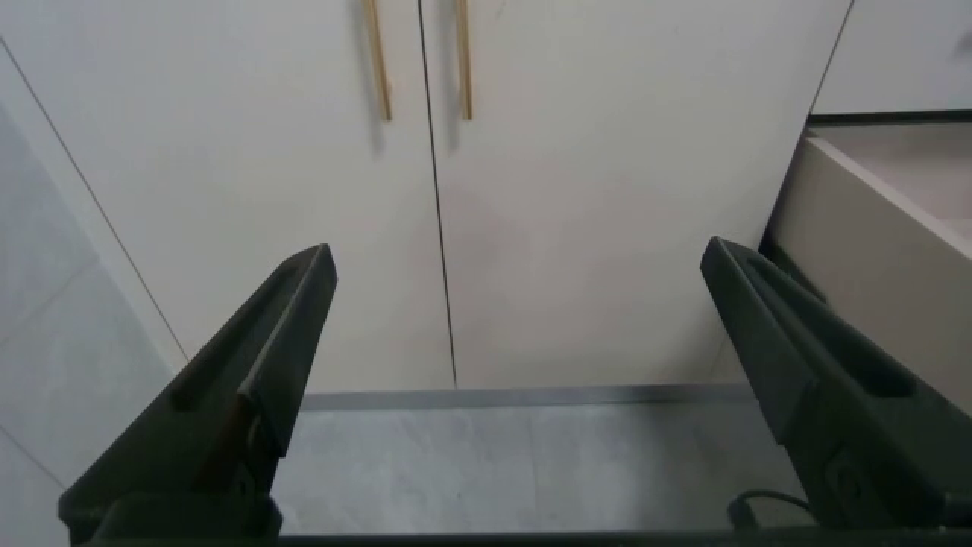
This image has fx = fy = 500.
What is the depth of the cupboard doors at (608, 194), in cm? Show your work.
Physical size ≈ 40.1 cm
Endpoints: (439, 194), (775, 194)
Apparent size = 775 - 439 = 336 px
Depth = focal length · physical size / apparent size = 500 · 40.1 / 336 = 59.7 cm
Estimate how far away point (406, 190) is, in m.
0.580
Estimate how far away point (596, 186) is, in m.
0.582
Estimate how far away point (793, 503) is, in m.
0.753
